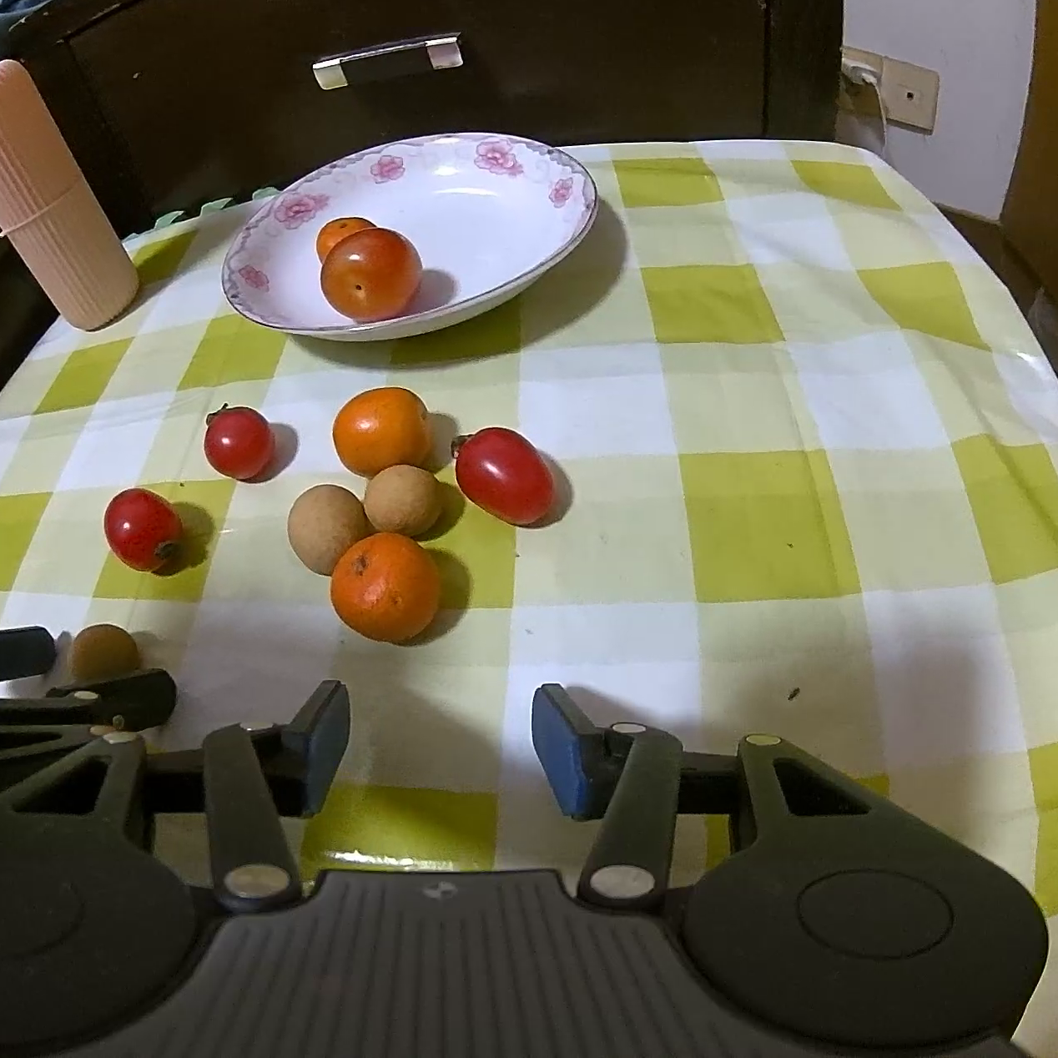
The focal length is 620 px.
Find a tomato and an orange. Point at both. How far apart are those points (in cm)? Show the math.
Tomato: at (505, 476), depth ≈ 19.3 cm
Orange: at (384, 581), depth ≈ 17.6 cm
Offset in the image plane ≈ 4.8 cm
Depth offset = 19.3 − 17.6 = 1.7 cm
Total distance = √(offset in the image plane² + depth offset²) = √(4.8² + 1.7²) = 5.1 cm
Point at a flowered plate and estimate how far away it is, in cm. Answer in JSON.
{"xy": [491, 212], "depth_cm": 29.5}
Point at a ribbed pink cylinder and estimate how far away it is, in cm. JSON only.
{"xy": [4, 137], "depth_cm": 21.4}
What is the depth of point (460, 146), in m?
0.304
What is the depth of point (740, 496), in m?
0.190
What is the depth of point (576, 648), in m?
0.180
